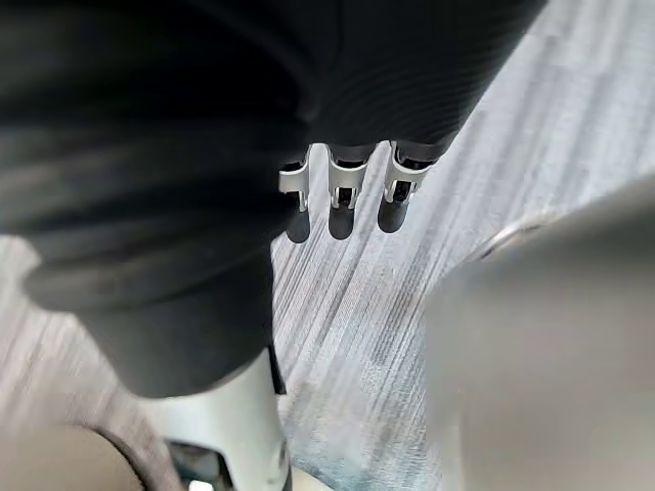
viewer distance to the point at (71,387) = 829 mm
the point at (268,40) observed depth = 47 mm
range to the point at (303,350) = 618 mm
